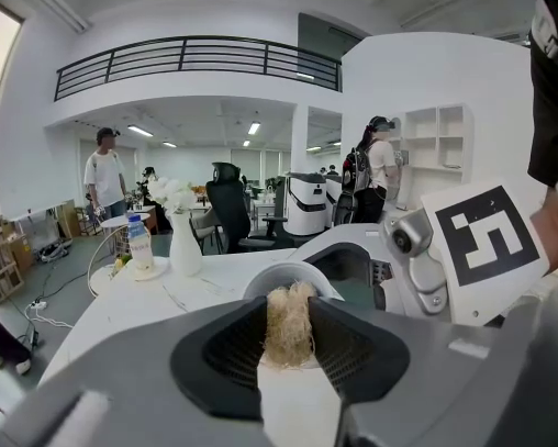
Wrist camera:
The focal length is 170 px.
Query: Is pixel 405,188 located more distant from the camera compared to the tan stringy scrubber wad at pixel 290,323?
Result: Yep
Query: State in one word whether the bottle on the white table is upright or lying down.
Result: Upright
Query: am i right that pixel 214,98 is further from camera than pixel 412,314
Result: Yep
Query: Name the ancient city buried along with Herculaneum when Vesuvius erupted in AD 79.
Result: Pompeii
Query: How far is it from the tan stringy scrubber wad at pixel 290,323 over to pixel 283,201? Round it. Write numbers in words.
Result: Two hundred twenty-six centimetres
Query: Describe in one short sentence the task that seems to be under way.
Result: The gripper seems to be holding a brush with tan bristles near a white round container, perhaps to clean it.
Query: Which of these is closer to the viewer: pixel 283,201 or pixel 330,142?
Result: Pixel 283,201
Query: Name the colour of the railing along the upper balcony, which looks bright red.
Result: It's black, not red.
